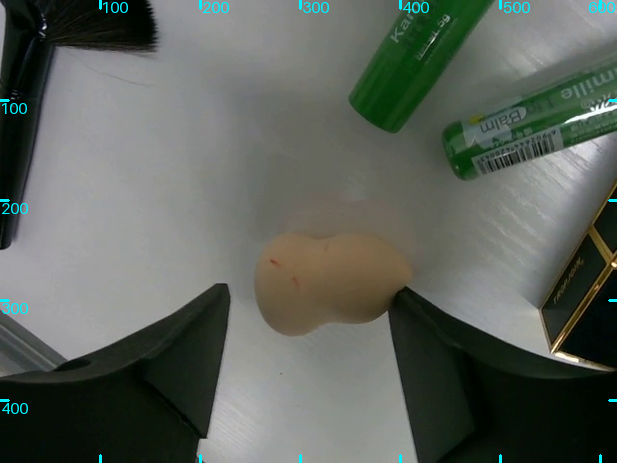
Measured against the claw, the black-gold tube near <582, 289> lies right.
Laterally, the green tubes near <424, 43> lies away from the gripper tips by 31 mm to the right.
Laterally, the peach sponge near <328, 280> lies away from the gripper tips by 7 mm to the right.
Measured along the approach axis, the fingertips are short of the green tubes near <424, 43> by 19 mm.
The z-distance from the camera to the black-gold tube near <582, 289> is 113 mm.
